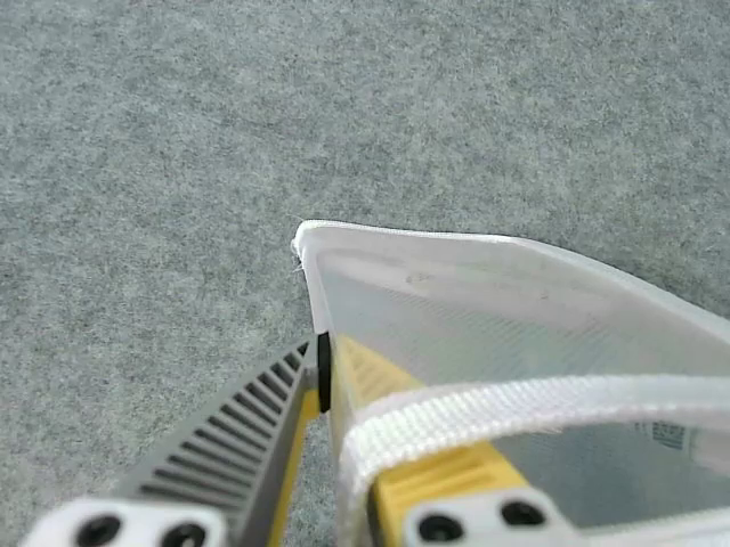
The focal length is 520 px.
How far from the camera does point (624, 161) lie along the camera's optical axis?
12.61 inches

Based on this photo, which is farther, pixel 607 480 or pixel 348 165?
pixel 348 165

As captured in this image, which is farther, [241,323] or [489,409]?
[241,323]

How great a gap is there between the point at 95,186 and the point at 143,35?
98mm

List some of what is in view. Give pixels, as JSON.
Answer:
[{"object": "pouch", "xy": [513, 331]}]

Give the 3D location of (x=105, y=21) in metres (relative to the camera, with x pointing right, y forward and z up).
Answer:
(-0.148, 0.312, 0.149)

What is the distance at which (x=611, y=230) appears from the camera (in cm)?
31.0

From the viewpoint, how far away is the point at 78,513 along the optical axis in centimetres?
7.0

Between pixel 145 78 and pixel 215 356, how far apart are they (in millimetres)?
169

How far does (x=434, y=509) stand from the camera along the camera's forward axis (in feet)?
0.24

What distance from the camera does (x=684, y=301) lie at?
0.30m

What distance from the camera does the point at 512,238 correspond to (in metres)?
0.30

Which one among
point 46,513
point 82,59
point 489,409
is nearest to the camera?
point 489,409

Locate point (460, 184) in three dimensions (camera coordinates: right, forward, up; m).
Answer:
(0.064, 0.309, 0.051)

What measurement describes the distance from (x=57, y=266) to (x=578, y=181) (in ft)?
0.99

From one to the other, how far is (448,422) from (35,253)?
268mm

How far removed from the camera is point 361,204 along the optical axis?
301mm

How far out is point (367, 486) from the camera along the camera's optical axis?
0.288 ft
